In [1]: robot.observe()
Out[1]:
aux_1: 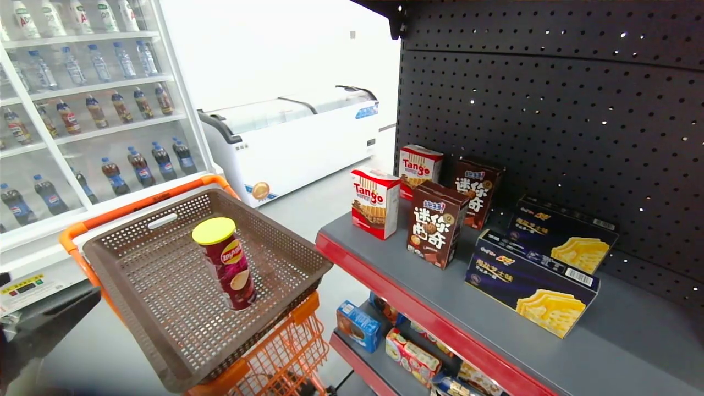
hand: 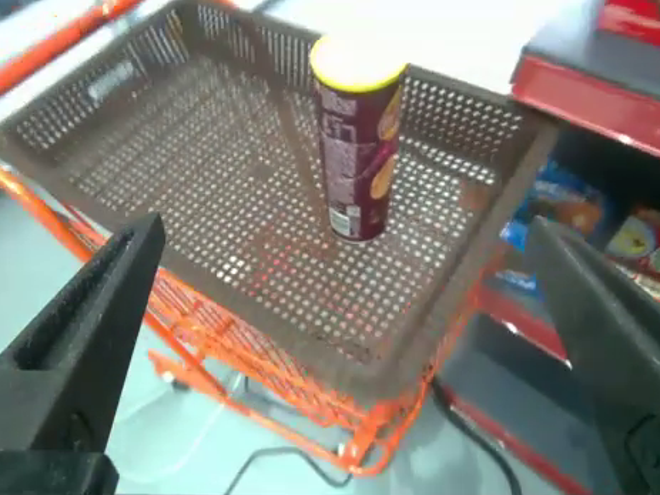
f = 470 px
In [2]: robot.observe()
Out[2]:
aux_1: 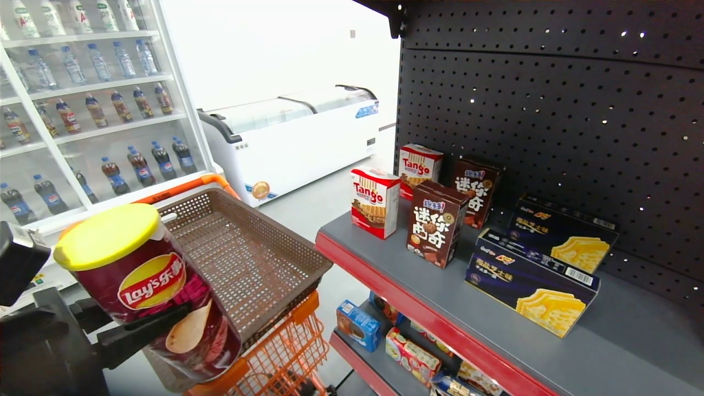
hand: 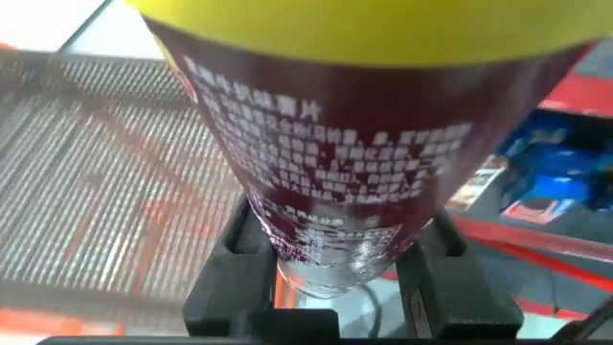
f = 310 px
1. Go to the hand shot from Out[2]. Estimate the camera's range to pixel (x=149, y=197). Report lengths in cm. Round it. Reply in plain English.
About 42 centimetres.
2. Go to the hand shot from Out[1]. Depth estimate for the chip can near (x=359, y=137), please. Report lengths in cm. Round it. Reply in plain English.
The chip can near (x=359, y=137) sits about 36 centimetres away.
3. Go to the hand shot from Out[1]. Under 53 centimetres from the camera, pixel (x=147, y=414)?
no
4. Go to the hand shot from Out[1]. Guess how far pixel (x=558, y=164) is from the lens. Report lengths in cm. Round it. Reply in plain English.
That's 80 centimetres.
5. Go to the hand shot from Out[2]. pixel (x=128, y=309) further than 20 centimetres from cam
yes
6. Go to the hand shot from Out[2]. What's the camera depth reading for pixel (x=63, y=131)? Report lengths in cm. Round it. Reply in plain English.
Approximately 46 centimetres.
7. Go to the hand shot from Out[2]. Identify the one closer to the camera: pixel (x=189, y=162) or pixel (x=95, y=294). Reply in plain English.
That would be pixel (x=95, y=294).
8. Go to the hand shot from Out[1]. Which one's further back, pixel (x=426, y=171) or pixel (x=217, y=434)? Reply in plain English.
Looks like pixel (x=217, y=434).
